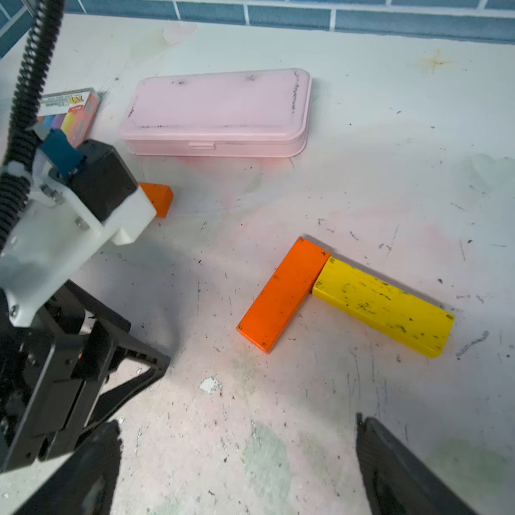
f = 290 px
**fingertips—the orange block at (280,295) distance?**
Roughly 0.138 m.

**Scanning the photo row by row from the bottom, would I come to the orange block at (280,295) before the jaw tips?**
No.

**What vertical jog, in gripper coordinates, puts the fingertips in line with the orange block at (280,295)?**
Down 0.031 m.

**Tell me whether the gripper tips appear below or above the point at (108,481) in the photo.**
Above.

